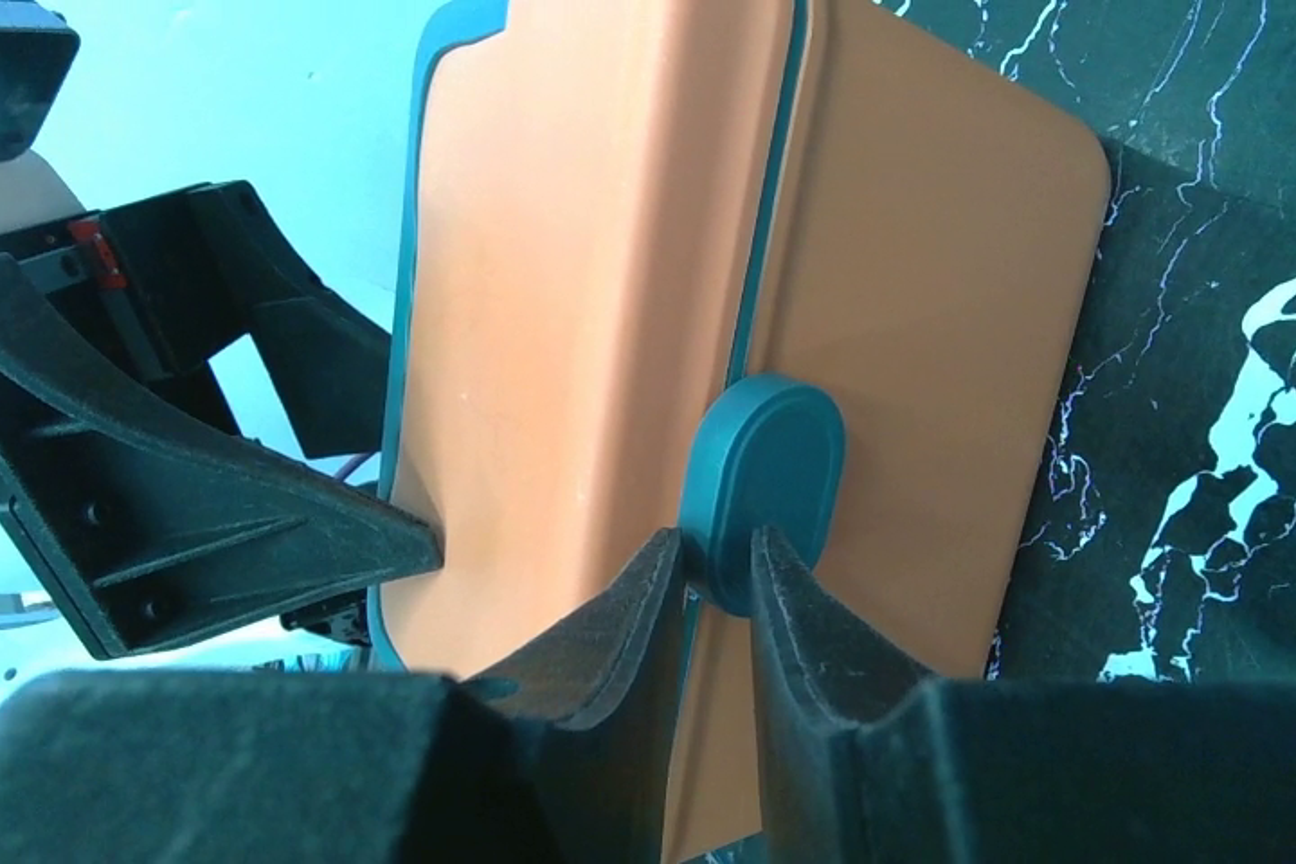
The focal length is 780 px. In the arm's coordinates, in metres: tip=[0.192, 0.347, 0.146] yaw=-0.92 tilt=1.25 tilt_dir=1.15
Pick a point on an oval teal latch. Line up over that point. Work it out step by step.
Oval teal latch: at (769, 441)
Going straight down, the gripper lands at: (856, 537)
Offset right in the picture ≈ 0.018 m (measured parallel to the ground, though from here the point appears left of the landing spot)
Offset up in the picture ≈ 0.017 m
Picture right, in the arm's axes = (cos(yaw), sin(yaw)) = (cos(-0.92), sin(-0.92)) = (0.606, -0.796)
Picture up, in the arm's axes = (-sin(yaw), cos(yaw)) = (0.796, 0.606)
Move = offset right · picture right + offset up · picture up = 0.018 · (0.606, -0.796) + 0.017 · (0.796, 0.606) = (0.024, -0.004) m
Goal = tip + move = (0.192, 0.347) + (0.024, -0.004) = (0.216, 0.343) m
Length of the move = √(0.024² + (-0.004)²) = 0.024 m
Lined up to begin with (within 0.02 m)? 0.024 ≥ 0.02, so no
